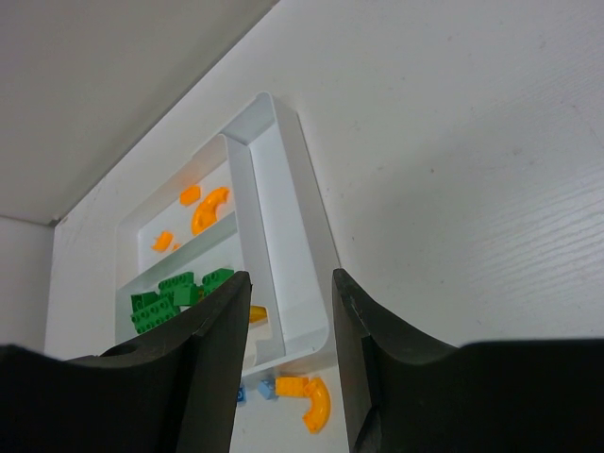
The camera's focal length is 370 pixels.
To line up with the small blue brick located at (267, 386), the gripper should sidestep left.
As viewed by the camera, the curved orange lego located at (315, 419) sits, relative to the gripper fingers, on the right.
